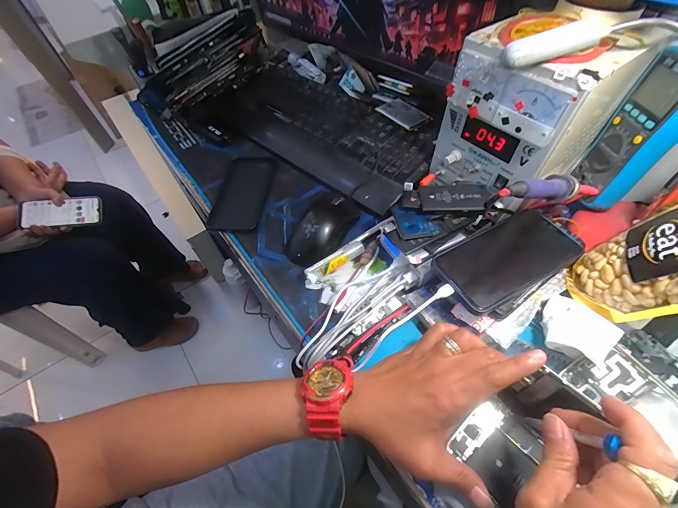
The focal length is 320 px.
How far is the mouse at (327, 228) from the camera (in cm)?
45.1
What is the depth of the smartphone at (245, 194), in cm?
51.7
